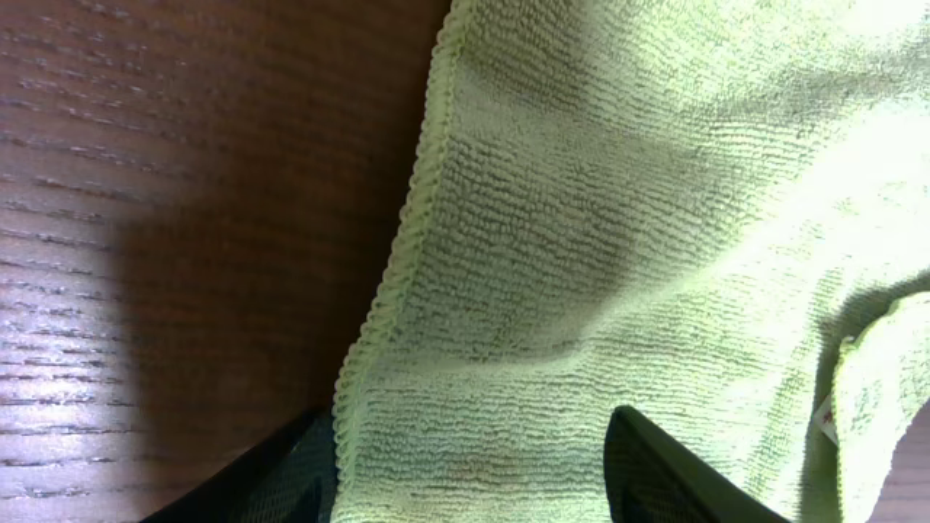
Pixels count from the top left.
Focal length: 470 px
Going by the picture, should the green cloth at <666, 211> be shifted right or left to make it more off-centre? Right.
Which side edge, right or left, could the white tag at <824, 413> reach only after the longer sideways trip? Left.
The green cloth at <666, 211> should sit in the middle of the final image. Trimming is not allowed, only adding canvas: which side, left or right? Right.
